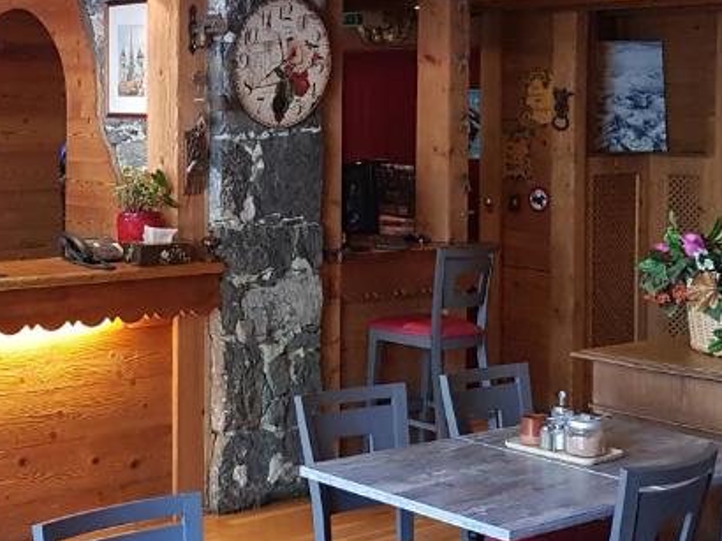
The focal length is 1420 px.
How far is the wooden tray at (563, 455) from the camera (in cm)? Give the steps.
Endpoints: (502, 444), (621, 459)
Actual span ≈ 34.9 cm
Span in pixels = √((621 − 502)² + (459 − 444)²) = 120 px
Distance = focal length × actual span / span in pixels = 1420 × 34.9 / 120 = 413.0 cm
